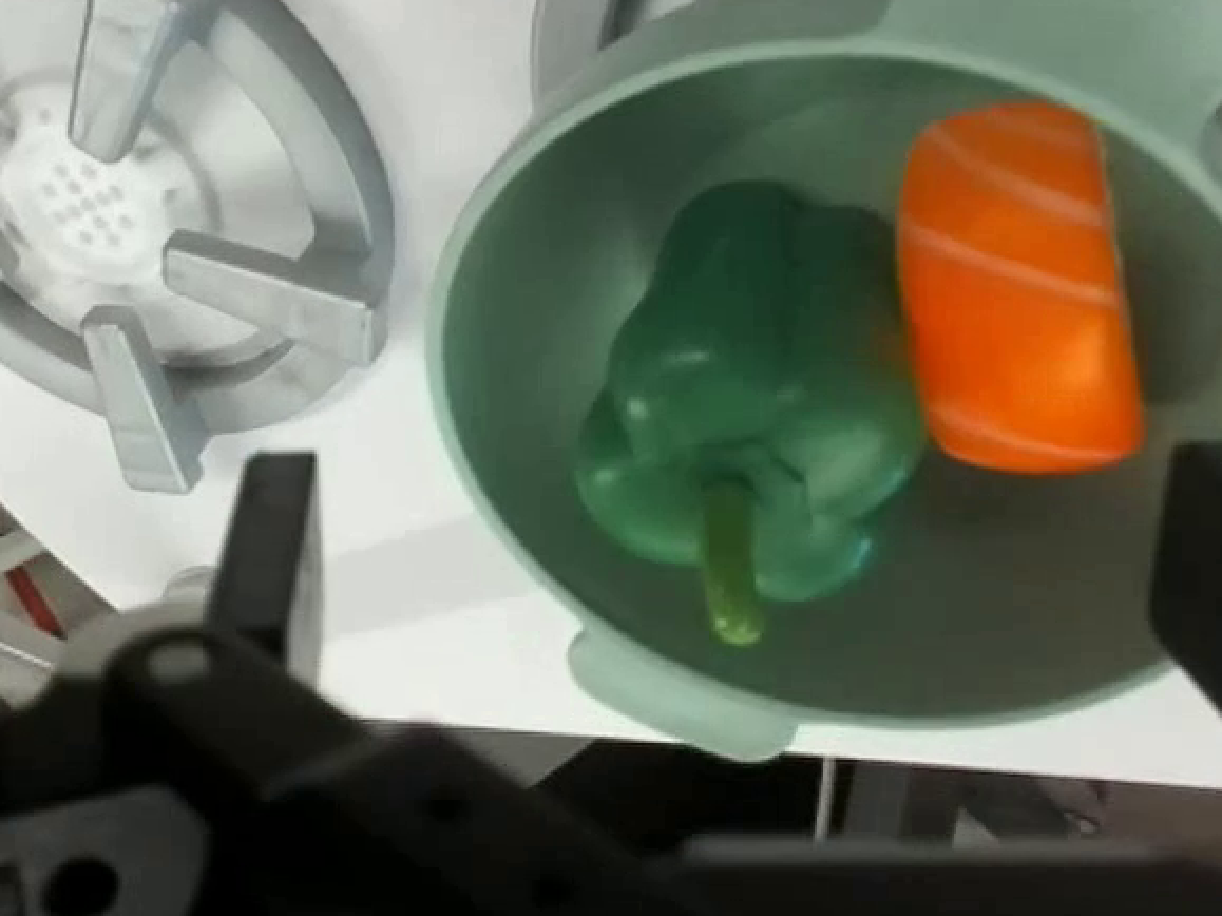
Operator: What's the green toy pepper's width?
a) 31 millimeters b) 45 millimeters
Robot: b
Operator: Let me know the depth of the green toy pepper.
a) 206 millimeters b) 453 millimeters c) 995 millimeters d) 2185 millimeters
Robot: a
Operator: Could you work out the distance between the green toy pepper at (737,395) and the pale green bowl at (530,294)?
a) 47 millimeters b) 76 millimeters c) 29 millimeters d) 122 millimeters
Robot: a
